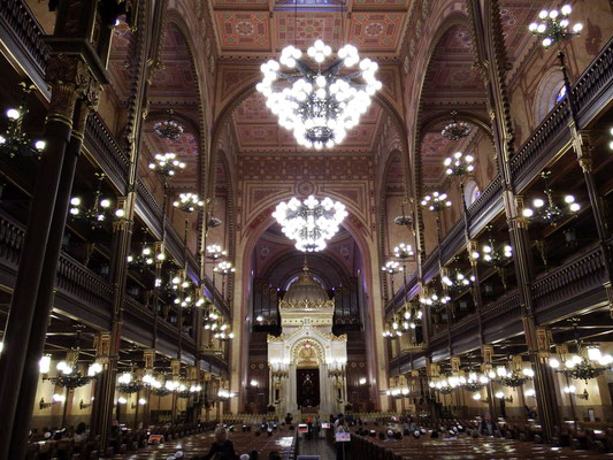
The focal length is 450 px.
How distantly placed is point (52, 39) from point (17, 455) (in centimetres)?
535

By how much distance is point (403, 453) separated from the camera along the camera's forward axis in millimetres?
7539

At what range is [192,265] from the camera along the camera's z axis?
66.4 ft

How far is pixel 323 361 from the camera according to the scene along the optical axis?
33302 millimetres

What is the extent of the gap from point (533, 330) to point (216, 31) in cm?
1897

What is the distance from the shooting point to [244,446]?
10067mm

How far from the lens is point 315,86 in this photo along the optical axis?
12.5 m

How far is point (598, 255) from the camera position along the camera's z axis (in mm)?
9629

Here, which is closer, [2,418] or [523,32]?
[2,418]

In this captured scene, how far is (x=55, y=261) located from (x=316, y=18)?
1873 cm

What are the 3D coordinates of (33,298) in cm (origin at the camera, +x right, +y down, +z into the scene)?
(-323, 81, 528)

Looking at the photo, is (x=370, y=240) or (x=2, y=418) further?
(x=370, y=240)

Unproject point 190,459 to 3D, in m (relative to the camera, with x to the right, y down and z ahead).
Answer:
(-1.80, 3.56, 6.93)

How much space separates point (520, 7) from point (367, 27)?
6.94 m

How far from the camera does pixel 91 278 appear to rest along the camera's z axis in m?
9.99

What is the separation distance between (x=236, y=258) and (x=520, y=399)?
58.7ft

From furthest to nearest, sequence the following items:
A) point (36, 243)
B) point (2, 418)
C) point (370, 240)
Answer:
point (370, 240), point (36, 243), point (2, 418)

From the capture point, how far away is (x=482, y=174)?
22959 mm

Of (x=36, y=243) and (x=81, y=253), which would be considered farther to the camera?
(x=81, y=253)

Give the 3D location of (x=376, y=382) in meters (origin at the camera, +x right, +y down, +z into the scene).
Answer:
(4.39, 9.56, 28.21)

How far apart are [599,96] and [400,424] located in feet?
55.4

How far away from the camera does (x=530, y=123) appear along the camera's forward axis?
18.2m

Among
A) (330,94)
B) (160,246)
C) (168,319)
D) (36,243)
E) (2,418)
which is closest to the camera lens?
(2,418)
